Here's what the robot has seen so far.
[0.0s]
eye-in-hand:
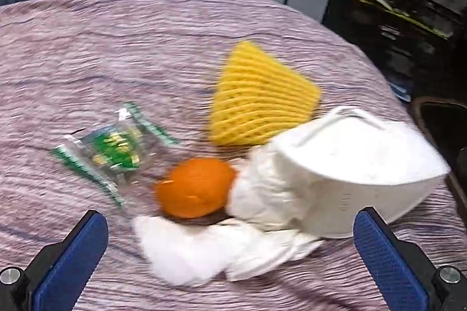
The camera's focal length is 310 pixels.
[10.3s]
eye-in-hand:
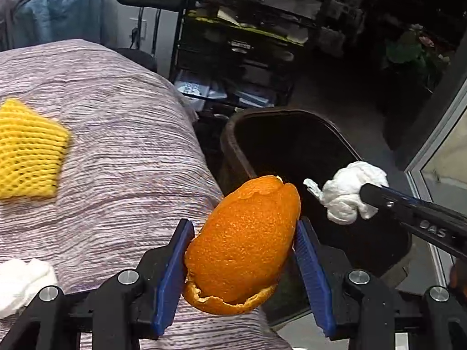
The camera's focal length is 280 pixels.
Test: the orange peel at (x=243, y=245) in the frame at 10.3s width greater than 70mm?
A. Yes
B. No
B
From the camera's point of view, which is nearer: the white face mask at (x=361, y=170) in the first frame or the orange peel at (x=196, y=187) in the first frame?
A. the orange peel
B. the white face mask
B
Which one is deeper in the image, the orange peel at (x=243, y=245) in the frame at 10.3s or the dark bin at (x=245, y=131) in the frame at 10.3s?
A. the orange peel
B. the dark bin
B
